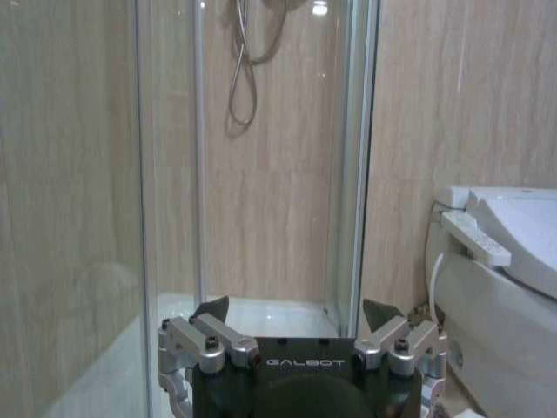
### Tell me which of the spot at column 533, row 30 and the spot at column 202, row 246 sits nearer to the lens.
The spot at column 202, row 246.

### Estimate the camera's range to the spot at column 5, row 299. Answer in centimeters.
52.6 cm.

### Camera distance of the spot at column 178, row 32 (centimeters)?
43.7 cm.

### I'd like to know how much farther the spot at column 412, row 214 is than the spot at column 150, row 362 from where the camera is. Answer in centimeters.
75.5 cm.

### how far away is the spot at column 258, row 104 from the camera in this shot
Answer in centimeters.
120.0 cm.

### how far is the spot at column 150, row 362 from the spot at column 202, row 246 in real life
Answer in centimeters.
17.5 cm.

